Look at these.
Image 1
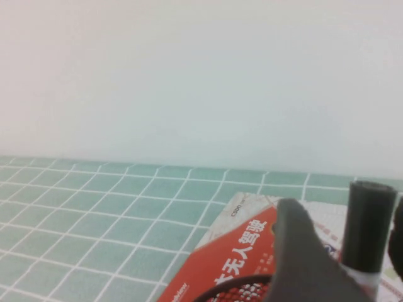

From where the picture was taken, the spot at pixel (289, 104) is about 43.0 cm away.
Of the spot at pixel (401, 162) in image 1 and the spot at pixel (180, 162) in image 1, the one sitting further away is the spot at pixel (180, 162) in image 1.
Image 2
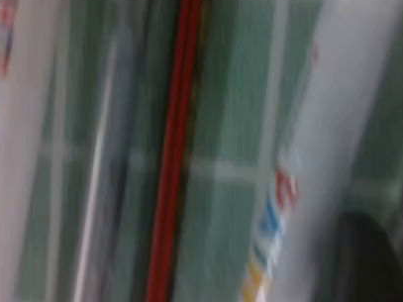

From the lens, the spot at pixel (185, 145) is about 14.2 cm away.
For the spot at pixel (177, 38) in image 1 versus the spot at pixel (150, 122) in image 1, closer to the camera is the spot at pixel (177, 38) in image 1.
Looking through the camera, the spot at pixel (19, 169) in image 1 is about 64.5 cm away.
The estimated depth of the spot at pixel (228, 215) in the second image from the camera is 14.4 cm.
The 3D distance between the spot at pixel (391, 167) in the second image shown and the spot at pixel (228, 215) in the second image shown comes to 4.0 cm.
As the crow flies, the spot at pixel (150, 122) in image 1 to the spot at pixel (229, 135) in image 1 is 11.5 cm.
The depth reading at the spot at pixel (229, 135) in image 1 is 48.3 cm.
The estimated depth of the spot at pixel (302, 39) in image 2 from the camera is 13.4 cm.
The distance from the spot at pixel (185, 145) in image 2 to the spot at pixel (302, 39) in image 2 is 3.6 cm.
